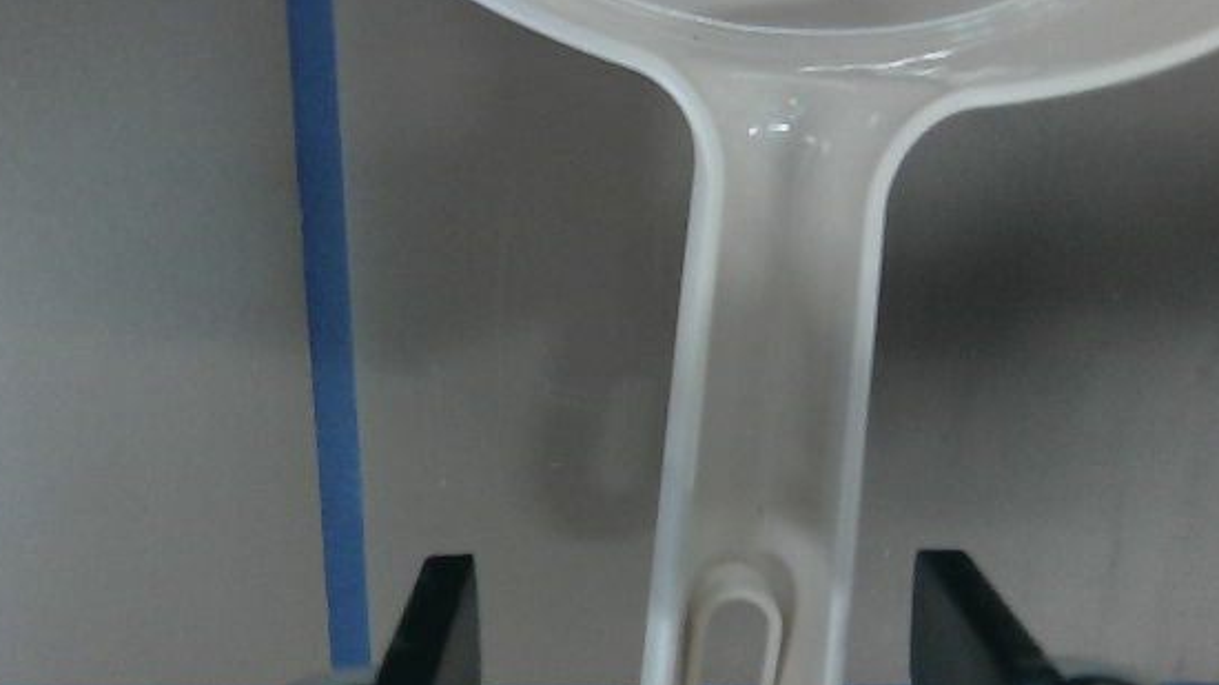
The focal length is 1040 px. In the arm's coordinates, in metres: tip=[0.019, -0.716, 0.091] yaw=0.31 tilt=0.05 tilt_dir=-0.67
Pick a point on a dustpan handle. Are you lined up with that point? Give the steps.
Dustpan handle: pixel (759, 473)
Where the gripper would land: (693, 561)
Gap right in the image ≈ 0.011 m
Gap up in the image ≈ 0.012 m
Image right, in the arm's axes = (cos(yaw), sin(yaw)) = (cos(0.31), sin(0.31)) = (0.952, 0.305)
Image up, in the arm's axes = (-sin(yaw), cos(yaw)) = (-0.305, 0.952)
Move = gap right × image right + gap up × image up = 0.011 × (0.952, 0.305) + 0.012 × (-0.305, 0.952) = (0.007, 0.015) m
Goal = tip + move = (0.019, -0.716) + (0.007, 0.015) = (0.026, -0.701) m
Length of the move = √(0.007² + 0.015²) = 0.017 m
Lined up (within 0.02 m)? 0.017 < 0.02, so yes
